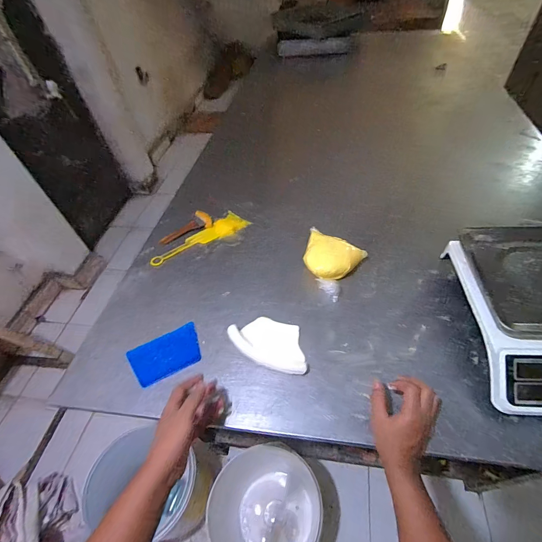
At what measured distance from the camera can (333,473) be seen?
1100 mm

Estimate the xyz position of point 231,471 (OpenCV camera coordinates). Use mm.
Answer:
(-146, 761, 1142)

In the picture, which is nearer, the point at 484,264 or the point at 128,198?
the point at 484,264

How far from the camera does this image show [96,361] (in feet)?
1.924

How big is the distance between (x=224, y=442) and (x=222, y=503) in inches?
10.29

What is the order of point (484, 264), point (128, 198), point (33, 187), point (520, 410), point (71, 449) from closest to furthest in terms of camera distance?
1. point (520, 410)
2. point (484, 264)
3. point (71, 449)
4. point (33, 187)
5. point (128, 198)

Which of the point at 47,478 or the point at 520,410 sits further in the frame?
the point at 47,478

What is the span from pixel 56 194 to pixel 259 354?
1814mm

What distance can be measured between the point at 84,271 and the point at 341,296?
182.3 cm

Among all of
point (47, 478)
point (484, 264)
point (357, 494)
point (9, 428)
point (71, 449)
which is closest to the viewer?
point (484, 264)

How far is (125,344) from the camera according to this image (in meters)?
0.605

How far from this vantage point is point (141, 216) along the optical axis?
2.180 meters

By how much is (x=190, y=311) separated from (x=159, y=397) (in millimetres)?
184

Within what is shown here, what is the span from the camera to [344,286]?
2.143ft

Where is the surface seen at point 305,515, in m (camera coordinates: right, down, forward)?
(0.126, 0.873, 1.052)

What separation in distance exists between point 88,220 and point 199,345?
1.744 m

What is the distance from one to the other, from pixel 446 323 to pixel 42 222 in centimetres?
202.8

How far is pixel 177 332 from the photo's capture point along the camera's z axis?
620 millimetres

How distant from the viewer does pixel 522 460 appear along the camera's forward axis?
416mm

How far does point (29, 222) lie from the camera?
1.726 meters

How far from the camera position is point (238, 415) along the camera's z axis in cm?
50.5

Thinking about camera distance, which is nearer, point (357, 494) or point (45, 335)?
point (357, 494)

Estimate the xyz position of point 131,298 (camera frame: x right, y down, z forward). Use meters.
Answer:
(-0.300, 0.062, 0.679)
